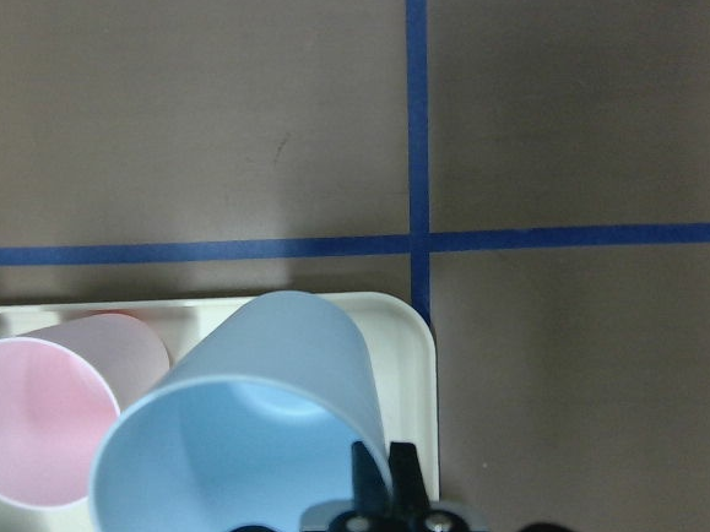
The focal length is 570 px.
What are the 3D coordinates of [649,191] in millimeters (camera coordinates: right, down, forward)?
(148, -37, 288)

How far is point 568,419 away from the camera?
1.014 ft

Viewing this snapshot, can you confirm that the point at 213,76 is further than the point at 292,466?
Yes

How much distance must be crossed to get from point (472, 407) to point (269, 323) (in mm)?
172

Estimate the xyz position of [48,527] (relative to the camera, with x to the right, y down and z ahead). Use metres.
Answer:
(-0.179, 0.153, 0.327)

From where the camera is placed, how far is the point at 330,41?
11.04 inches

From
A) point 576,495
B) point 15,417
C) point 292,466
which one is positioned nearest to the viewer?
point 292,466

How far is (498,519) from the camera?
0.321m

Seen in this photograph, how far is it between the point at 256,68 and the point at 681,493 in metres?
0.322

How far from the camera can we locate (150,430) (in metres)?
0.170

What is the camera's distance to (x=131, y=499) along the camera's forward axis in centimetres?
16.0

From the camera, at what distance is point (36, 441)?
0.264m

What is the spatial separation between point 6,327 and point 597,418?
0.325m

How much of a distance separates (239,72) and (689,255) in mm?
246

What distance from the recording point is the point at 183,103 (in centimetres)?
28.7

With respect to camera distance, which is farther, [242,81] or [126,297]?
[126,297]

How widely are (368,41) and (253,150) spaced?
7.8 centimetres

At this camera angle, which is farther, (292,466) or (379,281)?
(379,281)

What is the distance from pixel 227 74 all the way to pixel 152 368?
15.1cm

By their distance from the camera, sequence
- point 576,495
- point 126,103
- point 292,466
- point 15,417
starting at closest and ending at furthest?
point 292,466 → point 15,417 → point 126,103 → point 576,495

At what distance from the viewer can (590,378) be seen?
0.999 feet

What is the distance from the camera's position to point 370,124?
0.940 feet

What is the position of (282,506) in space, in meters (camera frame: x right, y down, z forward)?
(-0.023, 0.078, 0.183)
